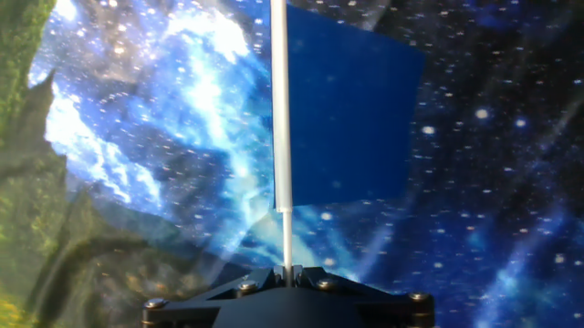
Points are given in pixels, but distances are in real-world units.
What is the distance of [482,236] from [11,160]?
0.576 m

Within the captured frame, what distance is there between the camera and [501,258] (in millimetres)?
432

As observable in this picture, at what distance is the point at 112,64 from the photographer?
492mm

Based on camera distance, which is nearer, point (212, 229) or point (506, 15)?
point (506, 15)

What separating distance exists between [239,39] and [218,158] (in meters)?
0.136

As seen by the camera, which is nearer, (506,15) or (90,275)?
(506,15)

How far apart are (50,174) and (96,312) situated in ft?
0.613

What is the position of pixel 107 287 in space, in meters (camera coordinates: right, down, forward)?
(-0.238, 0.161, 0.526)

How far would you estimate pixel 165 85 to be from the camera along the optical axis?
482 mm

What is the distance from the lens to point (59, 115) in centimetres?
51.3

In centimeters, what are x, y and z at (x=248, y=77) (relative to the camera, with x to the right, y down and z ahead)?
(-5.2, -9.3, 46.3)

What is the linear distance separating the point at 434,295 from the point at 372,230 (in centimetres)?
9.6

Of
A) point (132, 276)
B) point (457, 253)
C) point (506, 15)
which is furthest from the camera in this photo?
point (132, 276)

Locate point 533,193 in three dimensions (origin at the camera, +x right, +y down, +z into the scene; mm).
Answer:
(241, 34, 419)

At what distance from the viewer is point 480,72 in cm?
41.7

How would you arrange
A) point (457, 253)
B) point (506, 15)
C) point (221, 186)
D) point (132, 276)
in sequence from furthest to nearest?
1. point (132, 276)
2. point (221, 186)
3. point (457, 253)
4. point (506, 15)

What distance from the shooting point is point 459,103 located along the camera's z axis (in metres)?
0.424

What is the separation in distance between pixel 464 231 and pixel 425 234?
0.130 feet

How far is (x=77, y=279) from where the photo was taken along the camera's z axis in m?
0.533

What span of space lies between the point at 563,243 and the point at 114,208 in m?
0.504

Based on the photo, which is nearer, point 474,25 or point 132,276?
point 474,25

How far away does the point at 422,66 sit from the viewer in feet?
1.400

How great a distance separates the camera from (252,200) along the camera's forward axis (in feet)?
1.566
